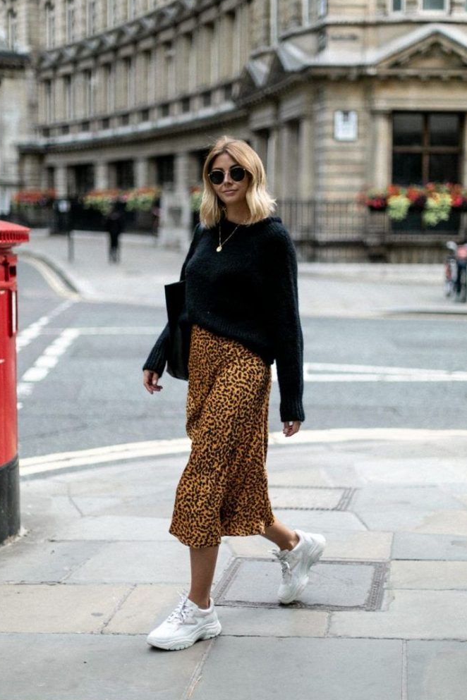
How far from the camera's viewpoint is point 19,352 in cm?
1458

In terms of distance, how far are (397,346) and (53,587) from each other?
10366 millimetres

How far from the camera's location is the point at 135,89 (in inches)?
2090

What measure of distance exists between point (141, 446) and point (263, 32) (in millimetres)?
29358

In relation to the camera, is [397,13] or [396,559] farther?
[397,13]

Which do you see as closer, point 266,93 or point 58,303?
point 58,303

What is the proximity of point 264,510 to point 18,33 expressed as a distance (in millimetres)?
64687

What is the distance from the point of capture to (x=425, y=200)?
95.3 feet

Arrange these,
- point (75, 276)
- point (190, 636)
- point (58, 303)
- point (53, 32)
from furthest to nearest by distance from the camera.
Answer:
1. point (53, 32)
2. point (75, 276)
3. point (58, 303)
4. point (190, 636)

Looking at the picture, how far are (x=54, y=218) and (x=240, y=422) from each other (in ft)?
161

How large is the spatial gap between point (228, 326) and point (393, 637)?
4.27 ft

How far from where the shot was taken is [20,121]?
65.3m

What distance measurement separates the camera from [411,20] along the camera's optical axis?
1174 inches

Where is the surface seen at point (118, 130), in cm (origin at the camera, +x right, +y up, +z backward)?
(-508, 976, -5415)

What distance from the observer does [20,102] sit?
65.4 m

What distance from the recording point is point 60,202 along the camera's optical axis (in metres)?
48.7

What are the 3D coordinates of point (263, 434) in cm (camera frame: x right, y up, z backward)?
(12, -33, -471)

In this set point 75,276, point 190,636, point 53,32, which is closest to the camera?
point 190,636

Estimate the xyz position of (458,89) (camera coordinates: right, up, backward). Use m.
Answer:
(5.55, 6.45, -30.20)

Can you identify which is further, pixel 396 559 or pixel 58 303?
pixel 58 303

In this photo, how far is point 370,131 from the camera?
30302mm

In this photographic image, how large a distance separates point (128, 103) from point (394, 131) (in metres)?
25.1

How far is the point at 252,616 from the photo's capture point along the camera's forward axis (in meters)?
4.83
